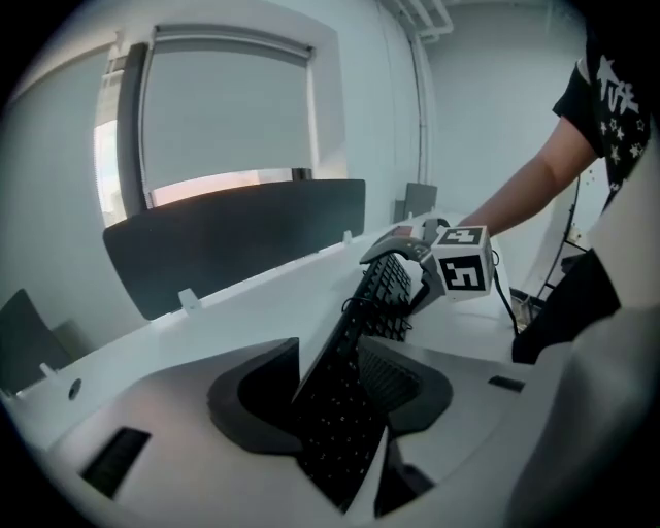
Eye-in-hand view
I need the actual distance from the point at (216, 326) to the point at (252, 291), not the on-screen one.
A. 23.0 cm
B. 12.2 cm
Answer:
B.
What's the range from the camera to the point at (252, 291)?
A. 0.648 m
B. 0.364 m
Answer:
B.
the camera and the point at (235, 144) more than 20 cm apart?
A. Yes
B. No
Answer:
A.
